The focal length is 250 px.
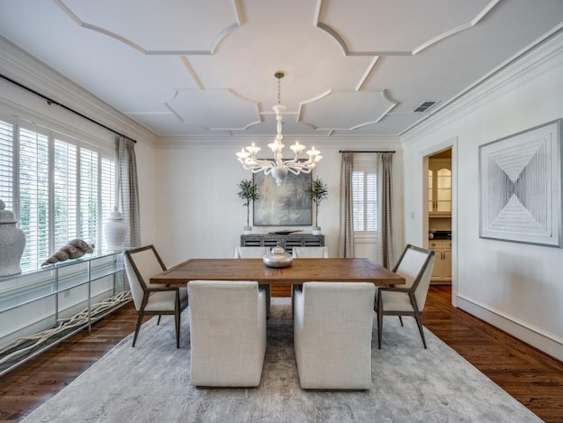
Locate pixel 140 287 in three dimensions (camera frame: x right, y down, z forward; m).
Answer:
(-1.37, 0.74, 2.48)

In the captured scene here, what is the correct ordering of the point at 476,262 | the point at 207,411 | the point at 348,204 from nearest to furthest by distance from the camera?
the point at 207,411, the point at 476,262, the point at 348,204

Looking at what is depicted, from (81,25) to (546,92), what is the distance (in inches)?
157

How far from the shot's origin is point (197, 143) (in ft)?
16.5

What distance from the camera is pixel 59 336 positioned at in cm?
264

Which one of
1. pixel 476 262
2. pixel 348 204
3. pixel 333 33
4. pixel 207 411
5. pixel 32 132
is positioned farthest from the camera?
pixel 348 204

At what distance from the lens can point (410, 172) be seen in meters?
4.77

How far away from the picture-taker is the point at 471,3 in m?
1.74

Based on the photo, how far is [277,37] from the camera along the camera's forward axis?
2.08 meters

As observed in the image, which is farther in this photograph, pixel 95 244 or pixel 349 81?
pixel 95 244

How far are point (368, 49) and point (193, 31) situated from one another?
4.88 ft

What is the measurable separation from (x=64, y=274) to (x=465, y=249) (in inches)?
196

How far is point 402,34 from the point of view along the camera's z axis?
6.73ft

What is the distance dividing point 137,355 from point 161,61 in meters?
2.75

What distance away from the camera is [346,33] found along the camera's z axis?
204 cm

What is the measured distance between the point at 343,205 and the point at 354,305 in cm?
338

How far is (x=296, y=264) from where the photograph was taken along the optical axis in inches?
107

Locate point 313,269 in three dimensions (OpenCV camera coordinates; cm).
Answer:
(32, 57, 252)

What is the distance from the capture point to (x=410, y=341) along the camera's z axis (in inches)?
101

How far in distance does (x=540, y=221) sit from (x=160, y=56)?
384 centimetres

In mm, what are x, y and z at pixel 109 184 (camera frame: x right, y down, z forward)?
(-2511, -393, 3717)

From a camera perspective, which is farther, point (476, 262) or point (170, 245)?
point (170, 245)
